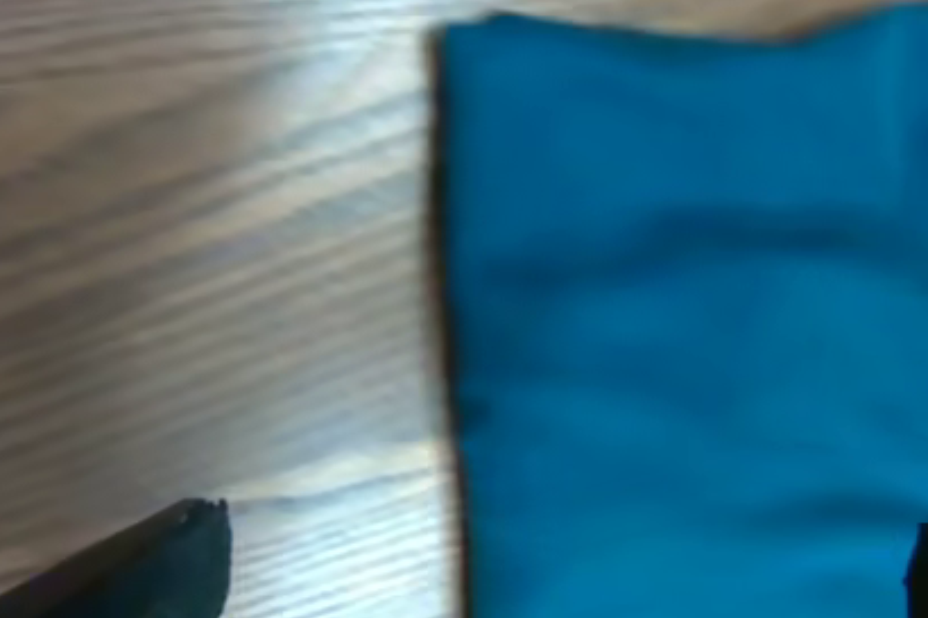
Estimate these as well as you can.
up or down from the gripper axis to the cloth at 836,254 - down
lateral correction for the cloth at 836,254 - right
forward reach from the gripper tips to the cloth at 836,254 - 15.6 cm
